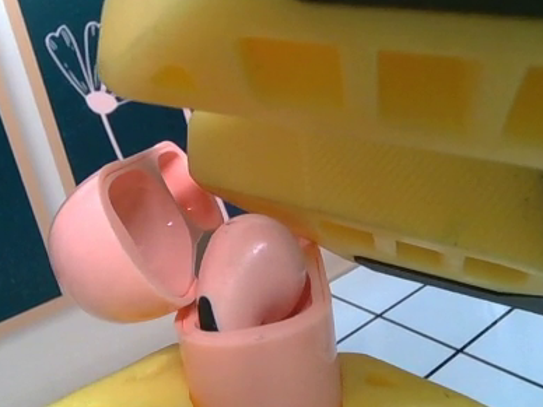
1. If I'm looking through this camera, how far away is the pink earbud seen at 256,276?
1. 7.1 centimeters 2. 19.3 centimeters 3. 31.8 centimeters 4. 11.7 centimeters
1. 7.1 centimeters
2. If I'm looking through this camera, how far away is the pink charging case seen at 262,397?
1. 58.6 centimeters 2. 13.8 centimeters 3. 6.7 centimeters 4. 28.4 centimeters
3. 6.7 centimeters
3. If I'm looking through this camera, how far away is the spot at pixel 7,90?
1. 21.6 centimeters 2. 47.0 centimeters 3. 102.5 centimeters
2. 47.0 centimeters
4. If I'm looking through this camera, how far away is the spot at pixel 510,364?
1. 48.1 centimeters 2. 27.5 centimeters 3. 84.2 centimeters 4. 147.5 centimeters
1. 48.1 centimeters
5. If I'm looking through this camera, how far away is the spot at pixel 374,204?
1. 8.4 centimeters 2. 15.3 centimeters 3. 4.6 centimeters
1. 8.4 centimeters
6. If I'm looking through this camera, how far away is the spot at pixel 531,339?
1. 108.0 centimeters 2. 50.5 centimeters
2. 50.5 centimeters
